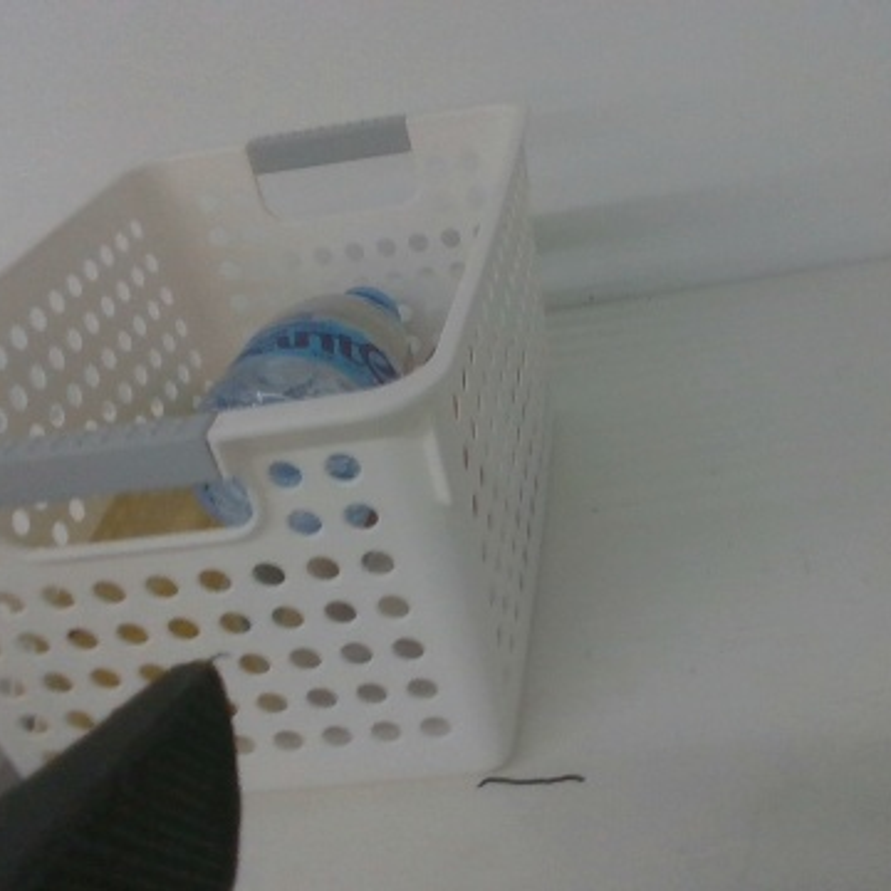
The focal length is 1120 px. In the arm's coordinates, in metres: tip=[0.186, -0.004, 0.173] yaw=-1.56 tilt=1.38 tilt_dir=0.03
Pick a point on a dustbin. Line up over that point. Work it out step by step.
Dustbin: pixel (409, 595)
Going straight down, the gripper lands: below the picture
Gap right in the picture ≈ -0.049 m
Gap up in the picture ≈ 0.134 m
Picture right, in the arm's axes = (cos(yaw), sin(yaw)) = (cos(-1.56), sin(-1.56)) = (0.011, -1.000)
Picture up, in the arm's axes = (-sin(yaw), cos(yaw)) = (1.000, 0.011)
Move = gap right × picture right + gap up × picture up = -0.049 × (0.011, -1.000) + 0.134 × (1.000, 0.011) = (0.133, 0.050) m
Goal = tip + move = (0.186, -0.004) + (0.133, 0.050) = (0.319, 0.046) m
Length of the move = √(0.133² + 0.050²) = 0.142 m
Lined up already (within 0.02 m)? 0.142 ≥ 0.02, so no
